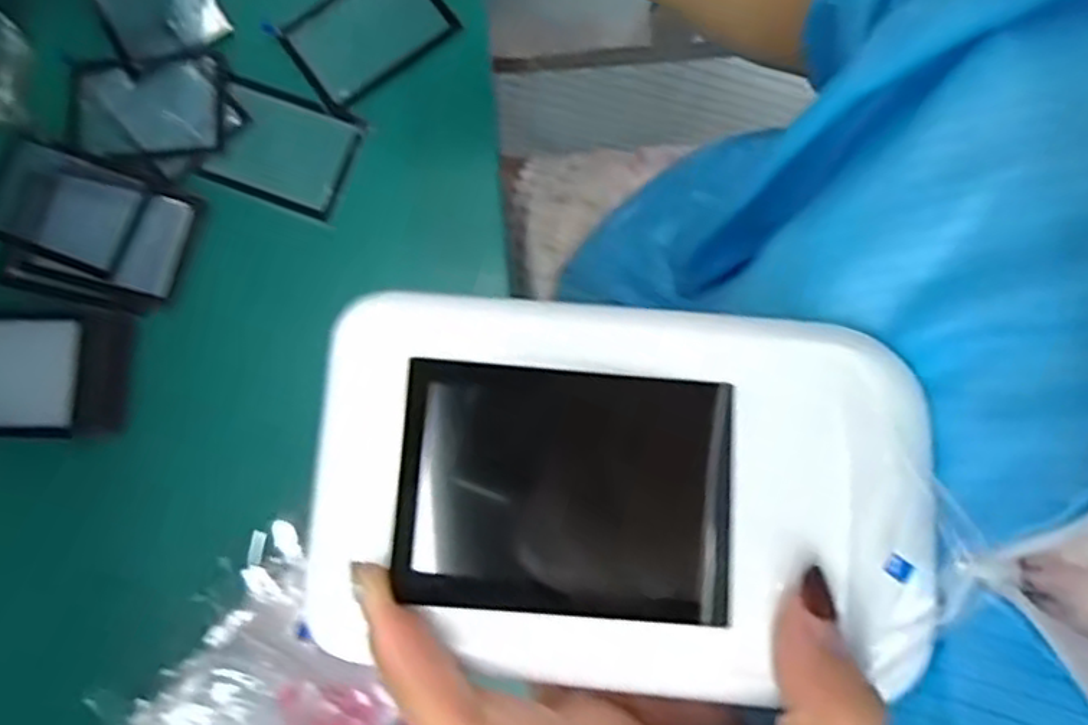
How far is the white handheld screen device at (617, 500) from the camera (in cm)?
20.3
